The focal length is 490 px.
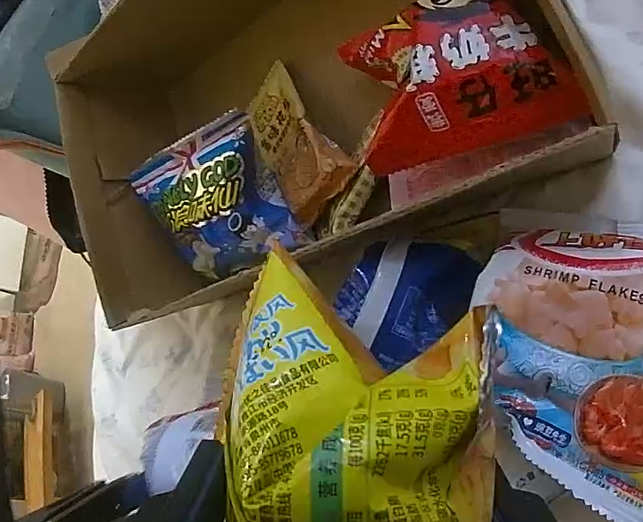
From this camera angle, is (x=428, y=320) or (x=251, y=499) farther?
(x=428, y=320)

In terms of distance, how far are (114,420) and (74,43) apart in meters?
0.32

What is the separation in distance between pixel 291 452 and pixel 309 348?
0.072ft

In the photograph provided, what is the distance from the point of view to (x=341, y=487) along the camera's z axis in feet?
0.27

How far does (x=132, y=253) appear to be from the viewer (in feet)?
1.00

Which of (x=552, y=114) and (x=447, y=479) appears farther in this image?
(x=552, y=114)

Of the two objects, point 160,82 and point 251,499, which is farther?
point 160,82

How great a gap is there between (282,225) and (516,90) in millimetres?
155

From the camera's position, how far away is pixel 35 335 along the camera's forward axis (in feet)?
6.83

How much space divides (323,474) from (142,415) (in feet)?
1.11

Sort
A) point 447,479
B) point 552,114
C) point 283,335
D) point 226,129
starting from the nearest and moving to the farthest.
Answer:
point 447,479, point 283,335, point 552,114, point 226,129

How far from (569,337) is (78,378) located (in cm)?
177.2

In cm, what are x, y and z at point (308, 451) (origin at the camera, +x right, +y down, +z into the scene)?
(-0.3, 3.6, 8.8)

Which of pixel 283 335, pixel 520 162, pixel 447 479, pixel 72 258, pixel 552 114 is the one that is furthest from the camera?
pixel 72 258

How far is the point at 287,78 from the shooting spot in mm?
292

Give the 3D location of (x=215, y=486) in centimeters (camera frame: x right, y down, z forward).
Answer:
(-2.3, 4.7, 9.4)

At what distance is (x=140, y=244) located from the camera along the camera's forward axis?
1.025ft

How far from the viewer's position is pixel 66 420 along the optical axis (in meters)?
1.58

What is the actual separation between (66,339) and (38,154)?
55.51 inches

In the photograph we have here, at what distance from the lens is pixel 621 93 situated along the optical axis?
20.0cm

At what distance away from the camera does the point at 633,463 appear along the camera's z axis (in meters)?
0.12

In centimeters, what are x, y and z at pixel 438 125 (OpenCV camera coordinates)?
(5.0, -6.0, 20.6)

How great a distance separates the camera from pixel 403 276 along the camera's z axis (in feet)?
0.63
